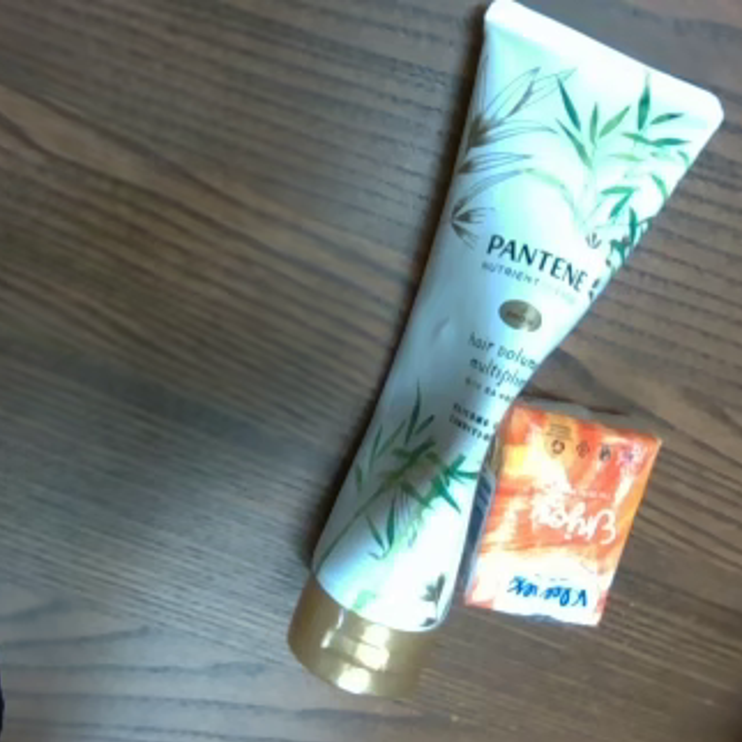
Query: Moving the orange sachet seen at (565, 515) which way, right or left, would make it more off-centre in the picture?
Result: right
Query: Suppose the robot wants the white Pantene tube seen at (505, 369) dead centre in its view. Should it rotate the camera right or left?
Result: right
